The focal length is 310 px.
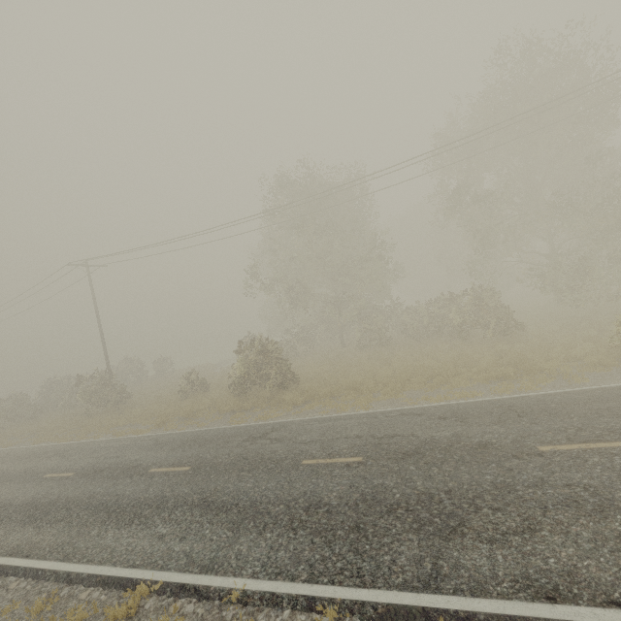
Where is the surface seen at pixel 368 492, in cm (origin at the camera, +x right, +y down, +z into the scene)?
(128, 405, 691)

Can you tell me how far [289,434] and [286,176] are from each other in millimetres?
18955

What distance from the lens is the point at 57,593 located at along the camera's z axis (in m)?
6.43

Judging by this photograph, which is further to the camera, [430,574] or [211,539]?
[211,539]

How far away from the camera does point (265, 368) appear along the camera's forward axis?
18266mm

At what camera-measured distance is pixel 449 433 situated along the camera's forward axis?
8.62 m

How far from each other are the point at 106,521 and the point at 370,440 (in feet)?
24.8

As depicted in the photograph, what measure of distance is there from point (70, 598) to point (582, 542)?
9.31m

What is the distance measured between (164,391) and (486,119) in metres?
32.8

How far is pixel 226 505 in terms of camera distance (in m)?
7.74

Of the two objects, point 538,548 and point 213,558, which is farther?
point 213,558

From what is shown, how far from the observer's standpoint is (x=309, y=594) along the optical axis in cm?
495

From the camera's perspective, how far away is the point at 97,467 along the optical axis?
12391mm

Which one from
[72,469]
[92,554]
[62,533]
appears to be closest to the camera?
[92,554]

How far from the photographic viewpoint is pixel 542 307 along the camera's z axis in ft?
83.3

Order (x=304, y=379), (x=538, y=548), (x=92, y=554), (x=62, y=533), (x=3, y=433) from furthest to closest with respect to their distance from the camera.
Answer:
(x=3, y=433), (x=304, y=379), (x=62, y=533), (x=92, y=554), (x=538, y=548)

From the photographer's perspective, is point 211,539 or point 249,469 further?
point 249,469

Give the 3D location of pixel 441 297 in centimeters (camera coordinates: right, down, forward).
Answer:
(902, -91, 2147)

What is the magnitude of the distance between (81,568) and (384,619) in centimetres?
666

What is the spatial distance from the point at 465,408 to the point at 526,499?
181 inches

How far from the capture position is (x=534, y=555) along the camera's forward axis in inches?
183

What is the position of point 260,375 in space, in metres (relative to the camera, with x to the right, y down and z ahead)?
(-2.85, 3.68, 17.70)

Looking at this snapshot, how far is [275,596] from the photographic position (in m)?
5.08
